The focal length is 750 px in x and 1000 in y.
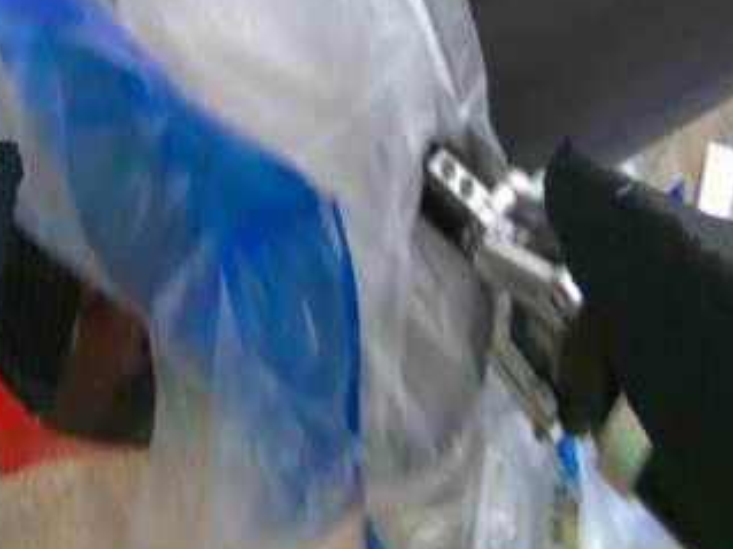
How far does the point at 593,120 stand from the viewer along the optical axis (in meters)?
0.76

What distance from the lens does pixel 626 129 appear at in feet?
2.49

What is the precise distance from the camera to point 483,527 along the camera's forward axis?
0.71 metres

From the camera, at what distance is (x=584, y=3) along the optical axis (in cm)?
72.9

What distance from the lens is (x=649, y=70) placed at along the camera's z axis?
72.8 centimetres

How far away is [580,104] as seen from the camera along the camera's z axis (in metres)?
0.75

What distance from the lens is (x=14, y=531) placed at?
1.582 feet
